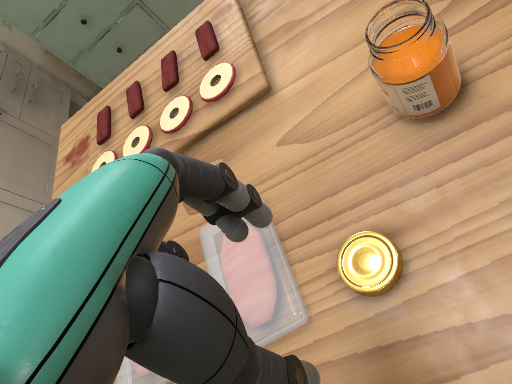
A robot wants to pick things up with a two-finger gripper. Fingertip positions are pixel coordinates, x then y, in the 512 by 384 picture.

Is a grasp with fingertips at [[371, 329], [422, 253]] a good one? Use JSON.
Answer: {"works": false, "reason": "slips"}

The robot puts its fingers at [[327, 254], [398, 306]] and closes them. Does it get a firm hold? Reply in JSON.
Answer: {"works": true}

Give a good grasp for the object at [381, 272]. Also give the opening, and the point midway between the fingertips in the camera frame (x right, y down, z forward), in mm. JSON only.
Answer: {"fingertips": [[345, 298], [396, 230]], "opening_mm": 81, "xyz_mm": [109, 69, 360]}

